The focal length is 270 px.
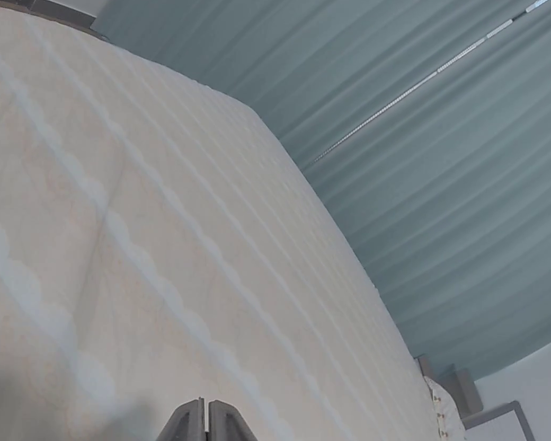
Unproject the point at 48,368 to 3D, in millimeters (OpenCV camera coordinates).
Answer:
(-91, 59, 77)

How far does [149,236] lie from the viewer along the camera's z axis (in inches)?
7.16

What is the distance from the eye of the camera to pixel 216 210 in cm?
29.5

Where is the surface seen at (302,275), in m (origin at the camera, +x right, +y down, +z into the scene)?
(0.042, 0.080, 0.409)

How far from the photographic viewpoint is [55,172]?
0.460 feet

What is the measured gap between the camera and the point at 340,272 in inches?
26.03

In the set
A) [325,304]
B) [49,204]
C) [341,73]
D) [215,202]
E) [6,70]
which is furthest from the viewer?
[341,73]

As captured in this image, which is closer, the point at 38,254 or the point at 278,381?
the point at 38,254

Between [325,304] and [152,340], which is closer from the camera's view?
[152,340]

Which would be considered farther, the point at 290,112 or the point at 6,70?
the point at 290,112

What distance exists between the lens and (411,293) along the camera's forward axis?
57.13 inches

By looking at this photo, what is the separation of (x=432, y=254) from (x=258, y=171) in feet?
4.01

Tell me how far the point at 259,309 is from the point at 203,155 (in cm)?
22.0

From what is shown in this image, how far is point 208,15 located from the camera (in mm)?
1331

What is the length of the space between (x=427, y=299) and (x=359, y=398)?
1.32 metres

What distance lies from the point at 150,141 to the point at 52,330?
224 mm

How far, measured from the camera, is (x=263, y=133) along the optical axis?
36.39 inches

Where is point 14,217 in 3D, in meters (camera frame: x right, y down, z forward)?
(-0.130, -0.007, 0.101)

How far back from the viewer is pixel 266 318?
0.25 m

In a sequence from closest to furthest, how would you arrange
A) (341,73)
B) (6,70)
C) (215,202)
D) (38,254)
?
1. (38,254)
2. (6,70)
3. (215,202)
4. (341,73)

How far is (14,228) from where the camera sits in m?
0.10

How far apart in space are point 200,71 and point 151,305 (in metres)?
1.56

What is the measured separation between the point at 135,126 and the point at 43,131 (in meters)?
0.12
